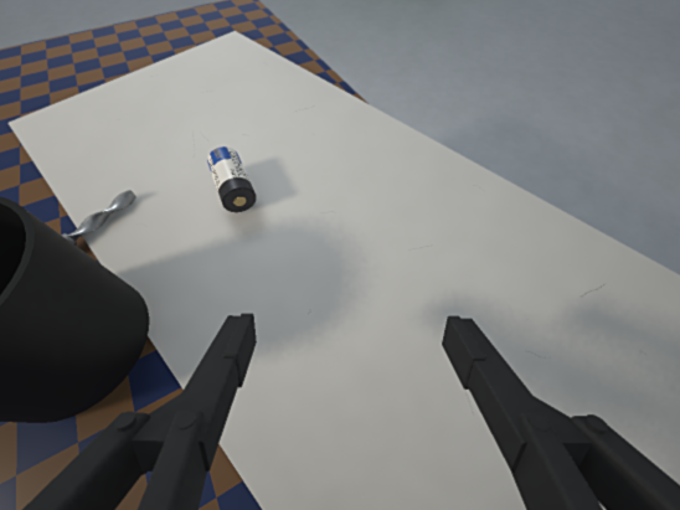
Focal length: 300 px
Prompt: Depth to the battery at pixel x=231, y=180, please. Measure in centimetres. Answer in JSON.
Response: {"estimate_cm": 21.7}

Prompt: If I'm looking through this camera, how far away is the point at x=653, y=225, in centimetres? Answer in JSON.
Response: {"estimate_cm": 115.4}

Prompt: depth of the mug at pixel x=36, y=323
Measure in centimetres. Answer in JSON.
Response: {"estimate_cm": 11.6}

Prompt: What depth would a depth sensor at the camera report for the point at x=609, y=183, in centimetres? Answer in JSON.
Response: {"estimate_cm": 126.4}

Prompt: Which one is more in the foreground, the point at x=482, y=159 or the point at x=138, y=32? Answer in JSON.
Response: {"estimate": "point at x=138, y=32"}

